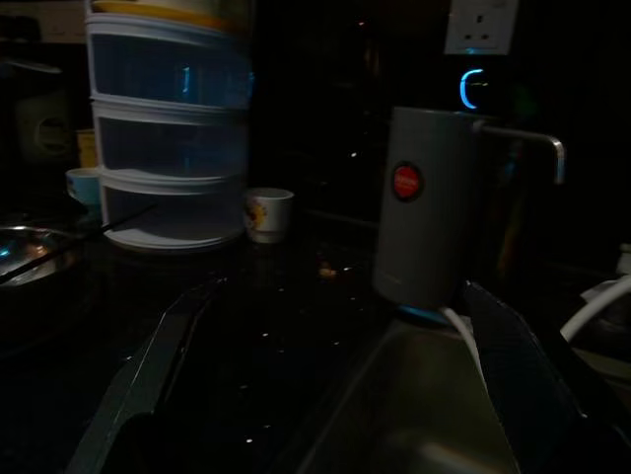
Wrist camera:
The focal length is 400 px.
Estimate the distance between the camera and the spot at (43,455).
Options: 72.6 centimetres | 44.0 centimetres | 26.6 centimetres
26.6 centimetres
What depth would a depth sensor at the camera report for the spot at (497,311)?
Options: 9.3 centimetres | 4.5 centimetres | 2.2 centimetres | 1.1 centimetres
9.3 centimetres
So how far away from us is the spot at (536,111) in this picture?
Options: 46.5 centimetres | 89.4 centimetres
46.5 centimetres
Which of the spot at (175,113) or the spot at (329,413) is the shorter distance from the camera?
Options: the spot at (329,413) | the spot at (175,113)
the spot at (329,413)
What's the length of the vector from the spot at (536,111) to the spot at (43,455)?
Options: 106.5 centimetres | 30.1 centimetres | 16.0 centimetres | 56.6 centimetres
56.6 centimetres
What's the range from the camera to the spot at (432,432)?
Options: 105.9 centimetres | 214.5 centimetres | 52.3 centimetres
52.3 centimetres
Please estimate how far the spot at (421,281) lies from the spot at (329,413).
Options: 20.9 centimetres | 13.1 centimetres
20.9 centimetres
